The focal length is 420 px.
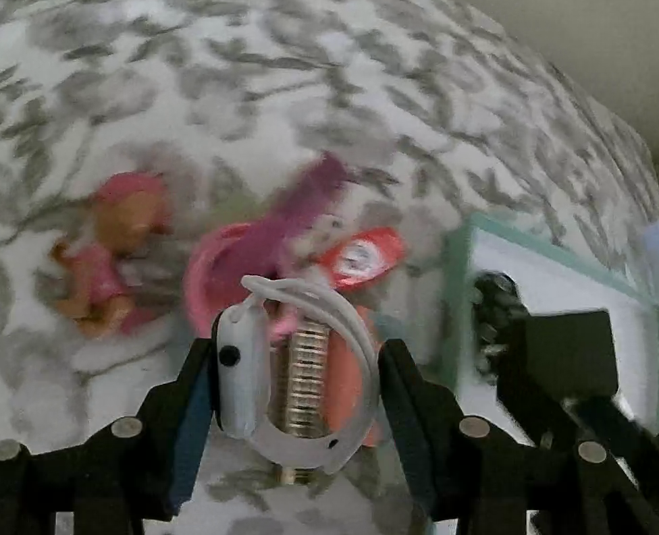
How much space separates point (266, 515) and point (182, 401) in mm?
136

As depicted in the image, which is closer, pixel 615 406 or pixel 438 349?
pixel 615 406

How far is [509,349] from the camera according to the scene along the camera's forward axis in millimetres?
155

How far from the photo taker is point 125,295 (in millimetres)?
172

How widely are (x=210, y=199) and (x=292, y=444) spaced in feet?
0.471

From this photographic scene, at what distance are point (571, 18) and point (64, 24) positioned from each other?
571 mm

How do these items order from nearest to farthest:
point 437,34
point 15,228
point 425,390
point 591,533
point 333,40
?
point 591,533 < point 425,390 < point 15,228 < point 333,40 < point 437,34

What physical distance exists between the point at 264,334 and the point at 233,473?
0.114m

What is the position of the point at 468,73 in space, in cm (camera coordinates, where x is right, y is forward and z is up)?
(13.6, 34.7, 18.1)

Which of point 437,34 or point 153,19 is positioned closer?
point 153,19

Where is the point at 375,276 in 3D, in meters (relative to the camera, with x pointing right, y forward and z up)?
(0.025, 0.226, -0.005)

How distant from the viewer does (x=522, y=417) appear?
0.138 meters

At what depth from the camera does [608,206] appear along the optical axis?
37.8 centimetres

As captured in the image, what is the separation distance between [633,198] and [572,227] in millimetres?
182

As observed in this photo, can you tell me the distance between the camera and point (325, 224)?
0.238 metres

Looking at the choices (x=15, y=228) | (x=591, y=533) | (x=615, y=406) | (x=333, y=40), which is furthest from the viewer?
(x=333, y=40)

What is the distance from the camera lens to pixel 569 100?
1.375ft

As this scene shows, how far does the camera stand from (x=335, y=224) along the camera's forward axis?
245 millimetres

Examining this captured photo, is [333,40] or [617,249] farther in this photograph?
[617,249]

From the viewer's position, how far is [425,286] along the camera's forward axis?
0.837ft

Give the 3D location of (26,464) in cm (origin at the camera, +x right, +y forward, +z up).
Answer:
(-5.7, 5.8, -4.0)

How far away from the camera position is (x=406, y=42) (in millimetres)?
329

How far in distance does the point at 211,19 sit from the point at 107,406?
0.269 metres
